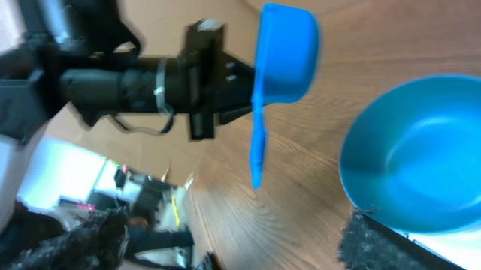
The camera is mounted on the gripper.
For the fingers to point straight at the blue scoop at x=289, y=31, how much horizontal and vertical travel is needed?
A: left: 3.8 centimeters; up: 6.6 centimeters
B: left: 3.8 centimeters; down: 6.6 centimeters
C: right: 3.8 centimeters; up: 6.6 centimeters
D: right: 3.8 centimeters; down: 6.6 centimeters
C

How much approach distance remains between the fingertips and the blue scoop at x=289, y=31?
A: 12.9 centimeters
B: 8.3 centimeters
A

Relative to where the hand is now, is the blue bowl at x=409, y=163 left or right?
A: right
B: left
A

The blue bowl at x=409, y=163: still ahead of the fingertips after they advance 30 centimeters in the direction they face?
A: No
B: Yes
A

